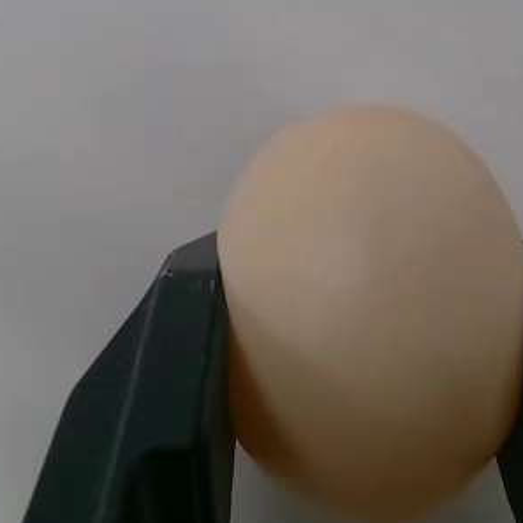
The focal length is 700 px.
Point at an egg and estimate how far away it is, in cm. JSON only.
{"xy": [374, 263], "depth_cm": 6.7}
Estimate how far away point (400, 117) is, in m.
0.077
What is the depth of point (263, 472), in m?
0.075
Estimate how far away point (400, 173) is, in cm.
7.1
